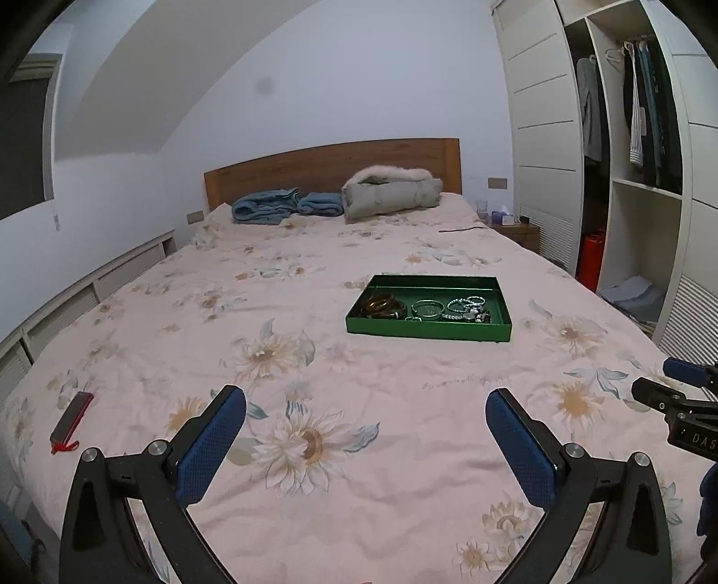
Query: Between the floral pink bedspread seen at <314, 360> and pixel <132, 226>, which is further from where the shot was taken? Tell me briefly.
Result: Probably pixel <132, 226>.
Query: what depth is the green tray seen at <429, 330> at
Use cm. Round it. Tell me briefly.
Result: Somewhere near 47 cm.
Query: how far between the floral pink bedspread seen at <314, 360> and the green tray seen at <429, 330>
Use cm. Round it. Tell me briefly.
Result: Approximately 20 cm.
Query: i need the depth for pixel <580, 285>
Use cm. Round it. Answer in a sentence.
Result: I'd say 58 cm.
Query: Give me the difference in range between pixel <577, 432> and pixel <545, 434>, the first being farther. Use cm. Round it. Tell me briefly.
Result: Estimated 17 cm.
